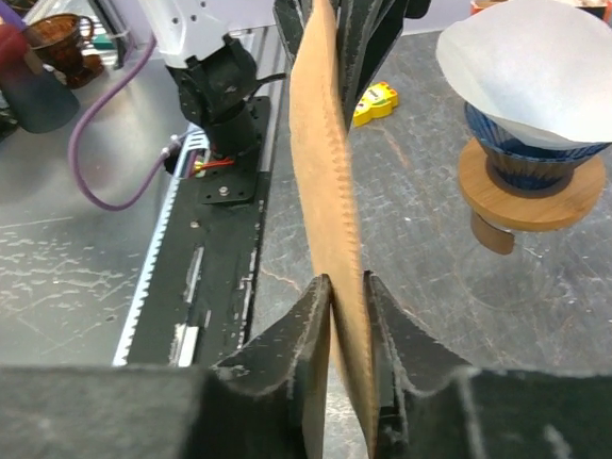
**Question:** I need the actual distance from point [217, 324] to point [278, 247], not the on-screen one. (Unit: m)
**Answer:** 0.103 m

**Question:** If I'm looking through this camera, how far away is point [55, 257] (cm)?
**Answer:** 56.7 cm

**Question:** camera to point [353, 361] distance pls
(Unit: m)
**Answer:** 0.129 m

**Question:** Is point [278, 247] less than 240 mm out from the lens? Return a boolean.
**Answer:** false

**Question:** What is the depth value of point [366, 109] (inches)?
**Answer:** 23.3 in

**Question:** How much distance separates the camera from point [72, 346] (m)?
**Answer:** 0.484 m

